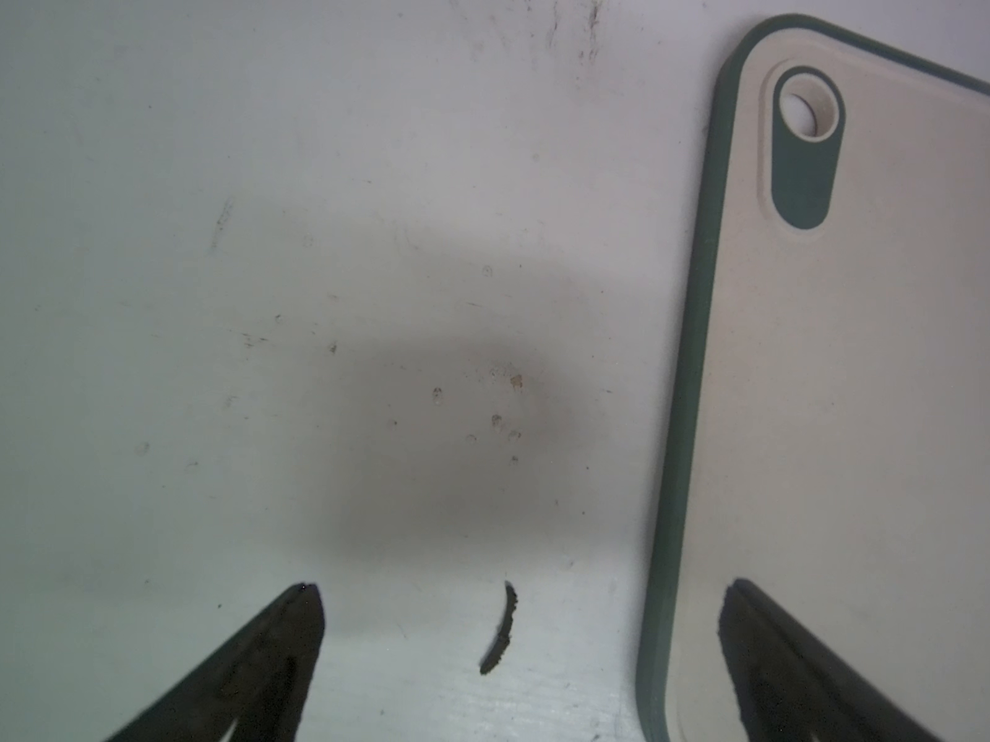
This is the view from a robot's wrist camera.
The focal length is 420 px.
**Question:** What is the current distance between the fingertips and the small dark scrap at [494, 653]? Answer in m. Roughly is fine. Return JSON.
**Answer:** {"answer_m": 0.05}

